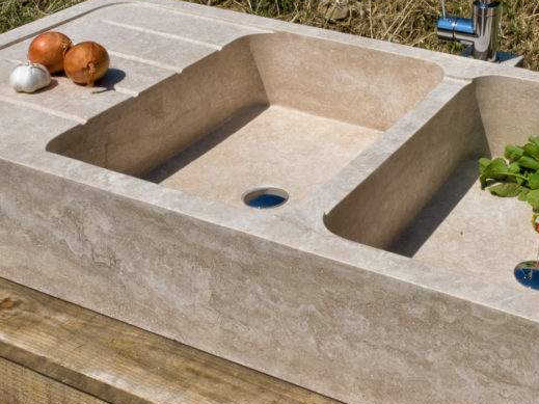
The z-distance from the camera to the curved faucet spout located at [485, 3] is 2.0 m.
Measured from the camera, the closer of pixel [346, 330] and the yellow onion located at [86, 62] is pixel [346, 330].
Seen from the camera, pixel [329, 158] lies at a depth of 2.1 m.
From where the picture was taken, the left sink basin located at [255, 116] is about 2.3 m away.
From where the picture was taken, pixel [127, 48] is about 2.2 m away.
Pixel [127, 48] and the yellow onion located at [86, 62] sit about 0.2 m from each other.
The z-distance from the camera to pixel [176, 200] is 1.7 m.
